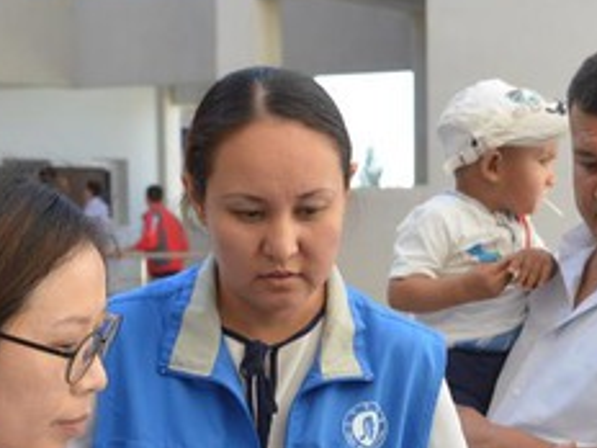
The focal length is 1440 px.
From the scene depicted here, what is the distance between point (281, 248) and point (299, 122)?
17 centimetres

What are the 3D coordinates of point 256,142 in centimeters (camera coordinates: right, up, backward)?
(-5, 10, -186)

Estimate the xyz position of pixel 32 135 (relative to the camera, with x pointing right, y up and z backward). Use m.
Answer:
(-3.51, 1.15, -19.66)

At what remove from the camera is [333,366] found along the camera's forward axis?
1845 millimetres

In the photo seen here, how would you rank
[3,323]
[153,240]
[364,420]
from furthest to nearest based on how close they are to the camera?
[153,240]
[364,420]
[3,323]

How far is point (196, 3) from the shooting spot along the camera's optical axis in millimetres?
17395

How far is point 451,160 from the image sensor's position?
3.28 metres

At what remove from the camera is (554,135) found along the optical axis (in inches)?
124

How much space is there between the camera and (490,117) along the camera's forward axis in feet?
10.1

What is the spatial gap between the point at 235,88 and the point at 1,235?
54cm

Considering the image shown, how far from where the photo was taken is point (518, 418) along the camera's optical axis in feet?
7.52

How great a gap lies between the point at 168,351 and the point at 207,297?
0.10m

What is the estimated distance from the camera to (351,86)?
55.1 feet

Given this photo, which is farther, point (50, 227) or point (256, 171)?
point (256, 171)

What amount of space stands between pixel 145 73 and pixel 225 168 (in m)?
16.1

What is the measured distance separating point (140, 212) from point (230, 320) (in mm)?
19000

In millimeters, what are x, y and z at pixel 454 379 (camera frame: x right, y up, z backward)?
(287, -287, -2646)

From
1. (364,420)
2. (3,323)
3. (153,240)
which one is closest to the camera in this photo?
(3,323)

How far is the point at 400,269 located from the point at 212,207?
1241 mm

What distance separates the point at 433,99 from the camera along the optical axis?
12094mm

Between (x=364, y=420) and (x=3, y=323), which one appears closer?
(x=3, y=323)

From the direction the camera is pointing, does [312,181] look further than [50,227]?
Yes

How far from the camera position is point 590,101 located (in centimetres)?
232
